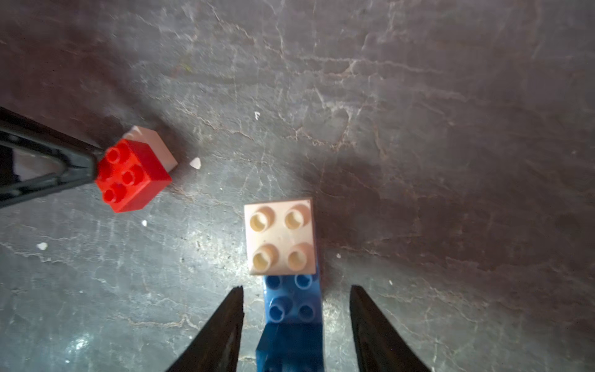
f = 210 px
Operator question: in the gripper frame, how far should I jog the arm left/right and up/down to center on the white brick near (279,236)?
0.007 metres to the left, 0.024 metres up
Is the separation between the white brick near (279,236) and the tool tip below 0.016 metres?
No
